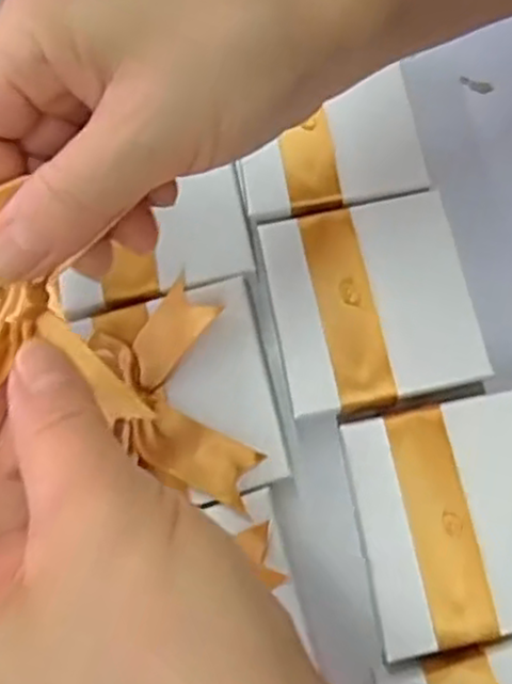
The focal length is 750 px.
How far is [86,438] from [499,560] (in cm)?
14.9

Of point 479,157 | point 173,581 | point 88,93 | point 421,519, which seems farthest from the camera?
point 479,157

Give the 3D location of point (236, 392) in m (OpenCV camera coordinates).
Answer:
(-0.006, 0.015, 0.264)

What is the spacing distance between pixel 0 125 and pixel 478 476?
0.604 ft

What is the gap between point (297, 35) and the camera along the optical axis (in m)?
0.161

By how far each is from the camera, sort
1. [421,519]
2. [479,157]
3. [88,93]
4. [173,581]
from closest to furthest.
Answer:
[173,581] → [88,93] → [421,519] → [479,157]

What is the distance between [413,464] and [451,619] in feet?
0.151

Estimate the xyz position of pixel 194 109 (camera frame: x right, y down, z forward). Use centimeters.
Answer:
(-1.4, -5.3, 16.3)

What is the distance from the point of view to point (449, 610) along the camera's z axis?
0.253 meters

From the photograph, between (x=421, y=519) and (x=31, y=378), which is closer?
(x=31, y=378)

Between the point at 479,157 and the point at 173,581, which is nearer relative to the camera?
the point at 173,581

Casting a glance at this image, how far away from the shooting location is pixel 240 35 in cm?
15.8

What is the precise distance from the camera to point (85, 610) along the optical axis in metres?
0.146

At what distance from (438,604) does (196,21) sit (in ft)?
0.632

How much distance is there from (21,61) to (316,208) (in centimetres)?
13.3

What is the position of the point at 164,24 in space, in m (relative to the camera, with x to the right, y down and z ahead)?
(-0.021, -0.071, 0.158)

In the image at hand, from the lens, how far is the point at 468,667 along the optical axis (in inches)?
9.85

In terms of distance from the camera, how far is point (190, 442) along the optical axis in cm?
25.9

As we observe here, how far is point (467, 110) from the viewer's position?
0.300 m

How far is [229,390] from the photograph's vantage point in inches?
10.40

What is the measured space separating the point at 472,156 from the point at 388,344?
9.4cm

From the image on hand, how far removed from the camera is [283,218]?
27.5cm
